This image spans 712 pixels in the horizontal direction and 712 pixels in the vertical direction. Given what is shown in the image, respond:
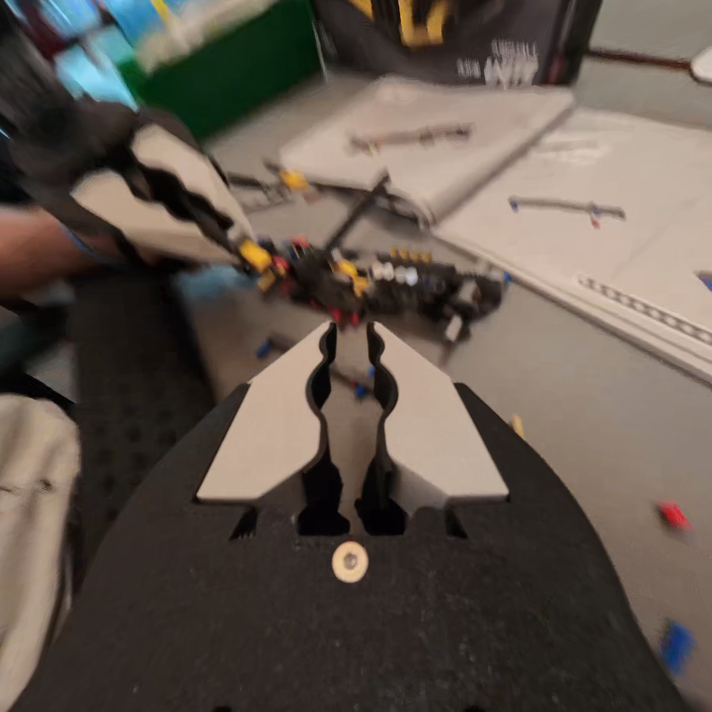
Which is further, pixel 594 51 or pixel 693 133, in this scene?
pixel 594 51

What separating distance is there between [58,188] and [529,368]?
289mm

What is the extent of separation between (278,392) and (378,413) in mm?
108

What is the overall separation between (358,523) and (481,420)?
0.376ft

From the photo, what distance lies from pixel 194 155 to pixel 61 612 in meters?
0.31

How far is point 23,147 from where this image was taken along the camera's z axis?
172mm

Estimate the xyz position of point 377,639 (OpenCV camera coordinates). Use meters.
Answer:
(0.003, 0.039, 0.041)

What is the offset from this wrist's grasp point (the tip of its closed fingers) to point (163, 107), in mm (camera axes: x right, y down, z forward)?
(-266, -328, 261)

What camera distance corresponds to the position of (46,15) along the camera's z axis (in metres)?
1.76

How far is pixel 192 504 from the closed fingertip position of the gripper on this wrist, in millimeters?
107

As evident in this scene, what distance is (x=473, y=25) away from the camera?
0.30 meters

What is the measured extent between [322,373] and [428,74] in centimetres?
45.1

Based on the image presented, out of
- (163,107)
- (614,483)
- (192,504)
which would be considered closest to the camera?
(192,504)

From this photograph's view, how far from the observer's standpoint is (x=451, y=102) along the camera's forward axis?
0.34 m

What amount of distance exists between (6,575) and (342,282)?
0.30 m

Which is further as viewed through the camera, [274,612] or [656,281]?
[656,281]

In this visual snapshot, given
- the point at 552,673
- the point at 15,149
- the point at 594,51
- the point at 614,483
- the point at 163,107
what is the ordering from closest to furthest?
the point at 552,673
the point at 614,483
the point at 15,149
the point at 594,51
the point at 163,107

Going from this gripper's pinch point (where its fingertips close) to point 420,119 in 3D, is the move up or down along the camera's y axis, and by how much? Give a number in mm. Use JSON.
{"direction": "up", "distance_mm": 251}

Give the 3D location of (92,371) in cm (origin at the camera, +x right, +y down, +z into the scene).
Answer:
(-21.4, 1.2, 24.3)

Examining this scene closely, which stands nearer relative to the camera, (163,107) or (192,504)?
(192,504)

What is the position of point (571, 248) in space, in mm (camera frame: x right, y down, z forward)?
(150, -75, 208)

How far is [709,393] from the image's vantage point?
151mm

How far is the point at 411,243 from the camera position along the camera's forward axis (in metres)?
0.25

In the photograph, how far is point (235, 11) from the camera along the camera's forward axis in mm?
389

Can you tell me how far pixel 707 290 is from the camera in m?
0.17

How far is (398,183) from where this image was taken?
10.00 inches

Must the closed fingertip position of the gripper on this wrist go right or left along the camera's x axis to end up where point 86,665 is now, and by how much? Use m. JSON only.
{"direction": "left", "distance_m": 0.035}
